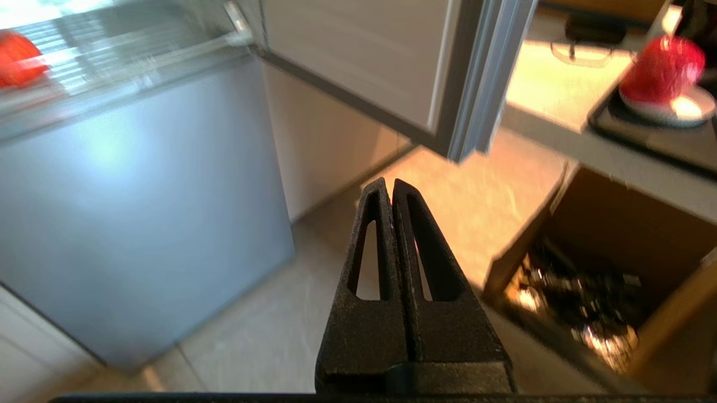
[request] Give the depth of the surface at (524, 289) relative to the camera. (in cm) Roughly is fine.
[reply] I'd say 118 cm.
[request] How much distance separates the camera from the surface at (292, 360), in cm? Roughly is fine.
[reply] It's 108 cm away.
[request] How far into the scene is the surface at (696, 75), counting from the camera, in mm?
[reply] It's about 456 mm away.
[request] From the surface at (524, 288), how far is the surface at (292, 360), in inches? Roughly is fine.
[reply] I'd say 31 in.
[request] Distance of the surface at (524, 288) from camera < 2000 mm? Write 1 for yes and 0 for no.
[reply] 1
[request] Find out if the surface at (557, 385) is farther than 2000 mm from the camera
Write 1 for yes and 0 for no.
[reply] 0
